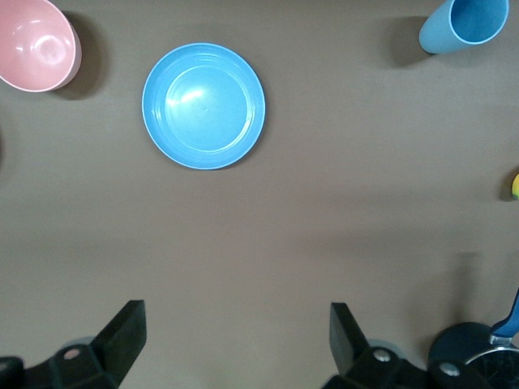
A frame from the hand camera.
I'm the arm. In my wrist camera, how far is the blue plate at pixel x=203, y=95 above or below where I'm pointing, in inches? Jog 7 inches up.
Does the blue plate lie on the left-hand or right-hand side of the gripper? Easy: left.
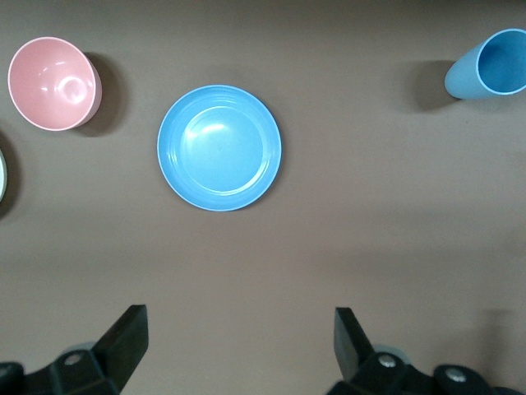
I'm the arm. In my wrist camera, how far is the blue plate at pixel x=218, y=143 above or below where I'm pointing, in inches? Jog 4 inches up.
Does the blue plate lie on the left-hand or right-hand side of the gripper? Easy: left.
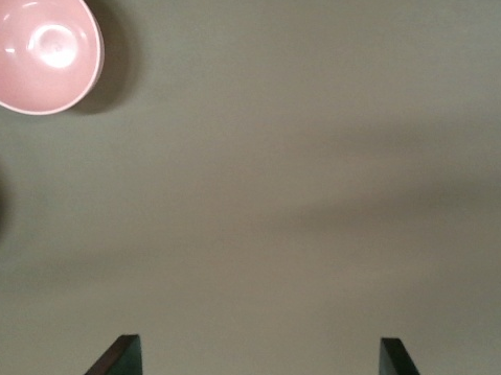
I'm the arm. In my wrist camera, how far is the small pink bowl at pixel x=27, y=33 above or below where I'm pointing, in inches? Jog 8 inches up.
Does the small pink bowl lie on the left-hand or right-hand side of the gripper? Easy: left.
